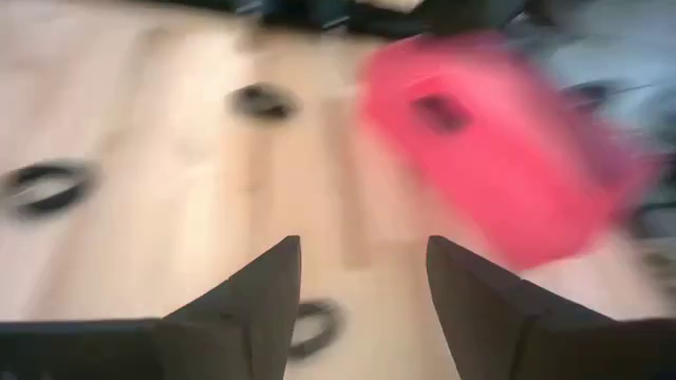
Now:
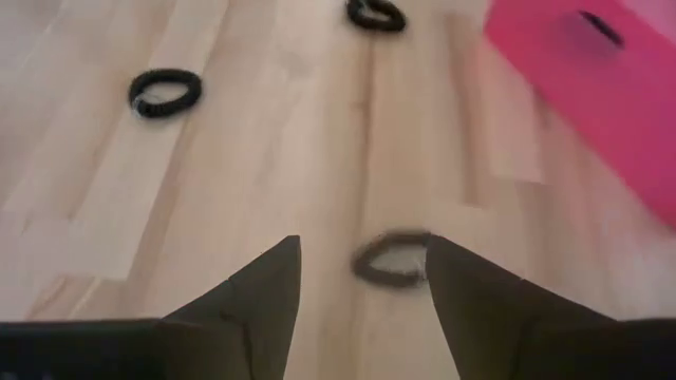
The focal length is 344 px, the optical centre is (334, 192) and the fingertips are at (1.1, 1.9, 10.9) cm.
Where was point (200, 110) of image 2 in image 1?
[89, 202]
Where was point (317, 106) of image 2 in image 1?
[212, 191]
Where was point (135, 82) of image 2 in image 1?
[9, 181]
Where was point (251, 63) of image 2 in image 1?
[144, 152]
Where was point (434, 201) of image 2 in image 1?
[321, 271]
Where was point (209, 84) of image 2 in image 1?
[100, 174]
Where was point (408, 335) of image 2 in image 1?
out of view
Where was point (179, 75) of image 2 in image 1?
[65, 167]
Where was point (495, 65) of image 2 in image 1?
[373, 145]
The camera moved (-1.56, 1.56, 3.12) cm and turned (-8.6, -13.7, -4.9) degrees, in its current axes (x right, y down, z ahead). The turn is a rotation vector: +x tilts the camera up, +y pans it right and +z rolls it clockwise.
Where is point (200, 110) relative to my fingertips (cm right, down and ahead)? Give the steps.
Match in image 1: (89, 202)
Lens distortion: small
Corrected for the turn = (89, 202) rotated by (8.6, 13.7, 4.9) degrees = (197, 137)
Shift in y = 137 − 110 = 27 px
Pixels from centre = 137 − 192 = -55 px
Depth = (focal length × move down − pixels from centre × move ahead) / shift = (344 × 1.56 − (-55) × 3.12) / 27 = (536.64 − (-171.6)) / 27 = 708.24 / 27 = 26.2 cm
Right of the camera = (x − centre x) × depth / focal length = (200 − 334) × 26.2 / 344 = -10.2 cm
Down from the camera = (y − centre y) × depth / focal length = (110 − 192) × 26.2 / 344 = -6.2 cm
From the fingertips = (right, down, depth) − fingertips = (-10.2, -6.2, 26.2) − (1.1, 1.9, 10.9) = (-11.3, -8.1, 15.3) cm
Between the fingers? no
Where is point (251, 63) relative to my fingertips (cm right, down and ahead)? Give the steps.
Match in image 1: (144, 152)
Lens distortion: small
Corrected for the turn = (144, 152) rotated by (8.6, 13.7, 4.9) degrees = (242, 93)
Shift in y = 93 − 63 = 30 px
Pixels from centre = 93 − 192 = -99 px
Depth = (focal length × move down − pixels from centre × move ahead) / shift = (344 × 1.56 − (-99) × 3.12) / 30 = (536.64 − (-308.88)) / 30 = 845.52 / 30 = 28.2 cm
Right of the camera = (x − centre x) × depth / focal length = (251 − 334) × 28.2 / 344 = -6.8 cm
Down from the camera = (y − centre y) × depth / focal length = (63 − 192) × 28.2 / 344 = -10.6 cm
From the fingertips = (right, down, depth) − fingertips = (-6.8, -10.6, 28.2) − (1.1, 1.9, 10.9) = (-7.9, -12.5, 17.3) cm
Between the fingers? no
